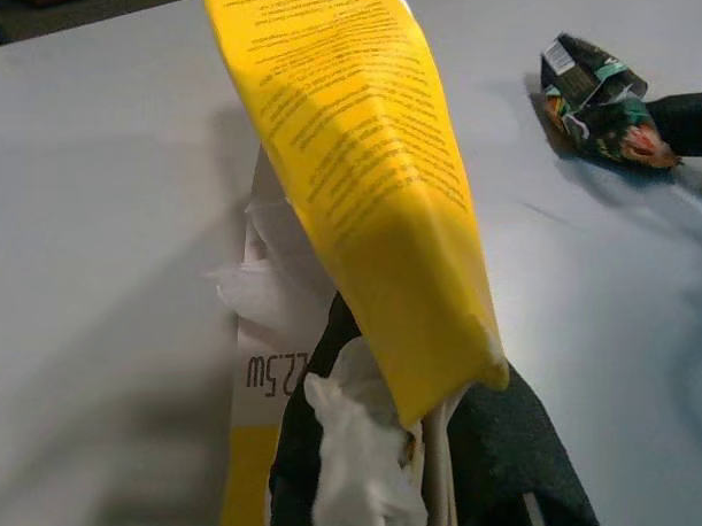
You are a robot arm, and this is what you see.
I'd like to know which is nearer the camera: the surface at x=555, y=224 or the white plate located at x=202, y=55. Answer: Not in view.
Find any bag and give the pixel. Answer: x=363, y=178
